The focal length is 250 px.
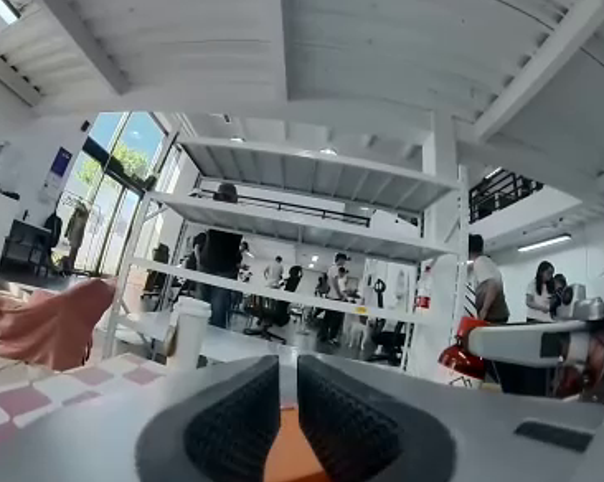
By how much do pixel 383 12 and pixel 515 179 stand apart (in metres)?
4.503

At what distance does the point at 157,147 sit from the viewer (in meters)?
5.961

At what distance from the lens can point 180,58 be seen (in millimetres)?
1901

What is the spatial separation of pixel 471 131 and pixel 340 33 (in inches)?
61.90

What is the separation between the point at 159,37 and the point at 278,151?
1690 millimetres

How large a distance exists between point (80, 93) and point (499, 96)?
4.588 metres

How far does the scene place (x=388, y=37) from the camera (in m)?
1.506

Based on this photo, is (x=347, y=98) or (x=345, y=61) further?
(x=347, y=98)

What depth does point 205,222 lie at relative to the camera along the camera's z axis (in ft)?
6.252

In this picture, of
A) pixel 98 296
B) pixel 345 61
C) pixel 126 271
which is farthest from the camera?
pixel 345 61

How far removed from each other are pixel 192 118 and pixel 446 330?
7.533m

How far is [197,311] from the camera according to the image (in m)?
0.519

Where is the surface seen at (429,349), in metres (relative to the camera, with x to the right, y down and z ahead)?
(0.928, 0.780, 1.629)

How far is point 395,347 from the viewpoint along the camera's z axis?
300.1cm

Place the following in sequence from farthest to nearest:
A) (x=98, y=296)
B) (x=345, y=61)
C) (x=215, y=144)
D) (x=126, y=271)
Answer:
(x=345, y=61) → (x=215, y=144) → (x=126, y=271) → (x=98, y=296)

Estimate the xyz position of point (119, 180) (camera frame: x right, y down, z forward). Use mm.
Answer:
(-4136, -1375, 4771)

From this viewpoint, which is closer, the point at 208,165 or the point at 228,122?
the point at 208,165

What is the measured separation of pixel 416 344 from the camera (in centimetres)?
175.5

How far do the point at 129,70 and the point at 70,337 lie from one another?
104.05 inches

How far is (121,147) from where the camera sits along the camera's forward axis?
458.9 cm

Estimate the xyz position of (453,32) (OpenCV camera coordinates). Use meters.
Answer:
(1.101, -1.479, 1.319)

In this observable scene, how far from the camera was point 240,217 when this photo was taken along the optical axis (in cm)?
154.8
